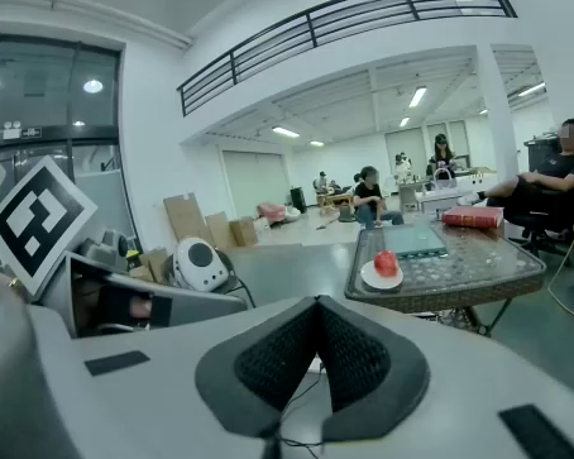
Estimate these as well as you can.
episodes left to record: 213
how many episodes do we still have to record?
There are 213 episodes left to record.
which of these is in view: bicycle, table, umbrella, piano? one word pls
Table
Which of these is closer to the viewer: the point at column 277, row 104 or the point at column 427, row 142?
the point at column 277, row 104
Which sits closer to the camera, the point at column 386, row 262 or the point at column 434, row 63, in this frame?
the point at column 386, row 262
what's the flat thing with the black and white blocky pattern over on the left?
It's a square fiducial marker, like an AprilTag or ArUco tag.
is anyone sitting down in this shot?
Yes, people are seated.
